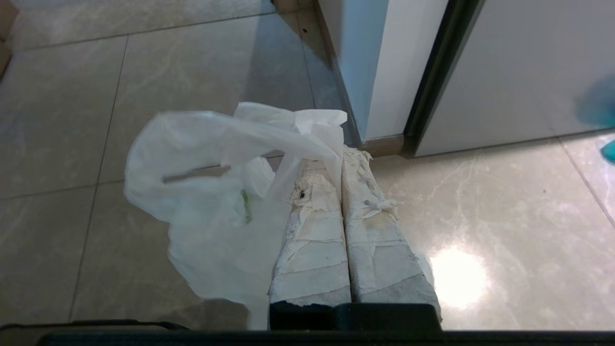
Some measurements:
So is the spot at (323, 25) further from the camera than 1.6m, would you say? (yes/no) No.
How far away from the viewer does the spot at (211, 325) sit? 0.644m.
Can you measure the spot at (543, 260) to the spot at (323, 25)? 0.886m.
Say how far the spot at (406, 148) is from the spot at (48, 162). 0.988m.
What's the front-to-back distance from the spot at (455, 142) to the spot at (48, 162), relative to the camera? 0.126m.
what depth is the spot at (543, 260) at 0.667m.
How much distance lies between the spot at (211, 325) and the spot at (455, 142), point to point? 0.687m.
At what distance from the camera does the spot at (473, 209) appear? 0.730m.
